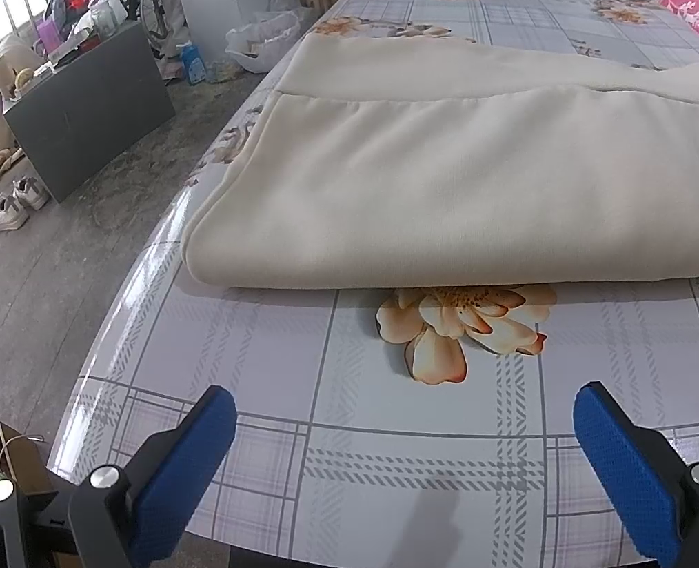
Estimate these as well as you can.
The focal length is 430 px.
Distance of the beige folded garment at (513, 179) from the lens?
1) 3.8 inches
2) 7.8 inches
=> 2
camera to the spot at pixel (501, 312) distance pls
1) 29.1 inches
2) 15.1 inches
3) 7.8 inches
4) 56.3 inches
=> 3
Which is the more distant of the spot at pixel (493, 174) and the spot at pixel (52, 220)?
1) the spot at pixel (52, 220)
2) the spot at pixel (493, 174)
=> 1
